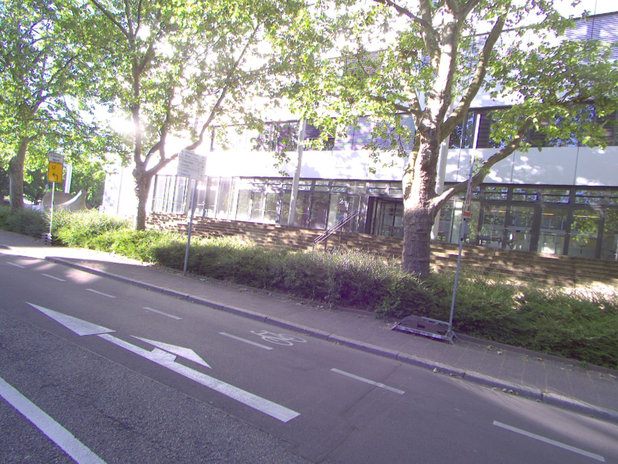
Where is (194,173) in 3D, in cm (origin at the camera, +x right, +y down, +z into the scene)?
(-334, -163, 1112)

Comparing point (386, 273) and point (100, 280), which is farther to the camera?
point (100, 280)

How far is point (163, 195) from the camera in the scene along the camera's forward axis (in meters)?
32.0

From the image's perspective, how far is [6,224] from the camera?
17923 mm

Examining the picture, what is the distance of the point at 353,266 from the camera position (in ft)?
29.6

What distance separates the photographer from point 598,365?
255 inches

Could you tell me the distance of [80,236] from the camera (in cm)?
1437

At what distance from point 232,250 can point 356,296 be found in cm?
461

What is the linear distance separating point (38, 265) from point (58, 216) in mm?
6294

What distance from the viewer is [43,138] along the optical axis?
22.5 metres

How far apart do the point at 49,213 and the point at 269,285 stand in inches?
471

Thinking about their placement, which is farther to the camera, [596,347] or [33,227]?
[33,227]

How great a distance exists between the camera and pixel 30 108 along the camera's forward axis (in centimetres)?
1618

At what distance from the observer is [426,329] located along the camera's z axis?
7.25m

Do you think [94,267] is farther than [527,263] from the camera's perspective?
No

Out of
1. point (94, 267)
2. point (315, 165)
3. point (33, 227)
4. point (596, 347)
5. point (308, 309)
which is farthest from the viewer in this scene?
point (315, 165)

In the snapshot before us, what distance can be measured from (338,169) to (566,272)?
1347cm

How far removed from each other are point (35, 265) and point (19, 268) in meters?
1.14

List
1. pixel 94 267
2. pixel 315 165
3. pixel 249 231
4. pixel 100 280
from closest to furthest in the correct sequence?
pixel 100 280 → pixel 94 267 → pixel 249 231 → pixel 315 165

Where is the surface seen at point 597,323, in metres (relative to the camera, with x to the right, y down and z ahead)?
(5.27, 1.60, 7.07)

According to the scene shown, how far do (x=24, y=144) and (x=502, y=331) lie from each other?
2219 cm

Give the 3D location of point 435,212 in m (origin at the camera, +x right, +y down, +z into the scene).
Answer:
(2.86, -0.42, 8.70)

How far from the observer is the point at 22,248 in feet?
44.1
